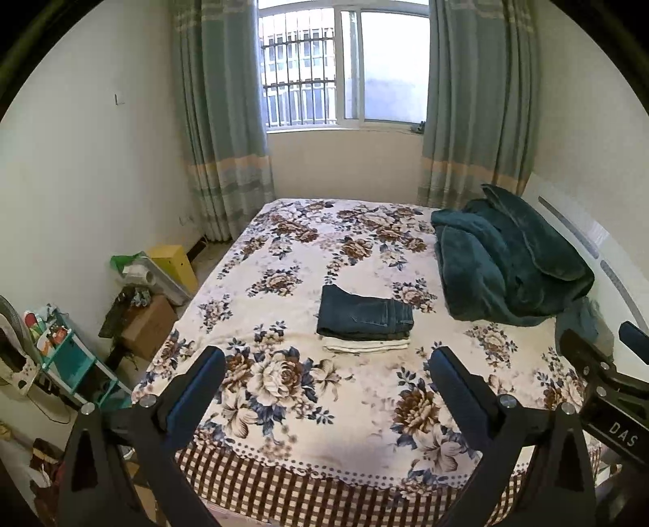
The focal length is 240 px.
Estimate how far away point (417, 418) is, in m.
0.563
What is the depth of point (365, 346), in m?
0.734
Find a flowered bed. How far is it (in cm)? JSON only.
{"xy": [292, 389], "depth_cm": 64.1}
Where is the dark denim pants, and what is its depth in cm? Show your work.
Pixel: (364, 316)
Endpoints: (320, 308), (411, 327)
Size in pixels = √((411 - 320)² + (327 - 308)²) = 93 px
Actual size ≈ 29.8 cm
Distance = focal length · actual size / size in pixels = 240 · 29.8 / 93 = 76.9 cm
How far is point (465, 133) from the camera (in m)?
1.281
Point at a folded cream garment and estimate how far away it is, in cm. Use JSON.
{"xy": [365, 345], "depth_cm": 73.5}
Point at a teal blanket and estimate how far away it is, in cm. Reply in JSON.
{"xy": [507, 260], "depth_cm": 80.4}
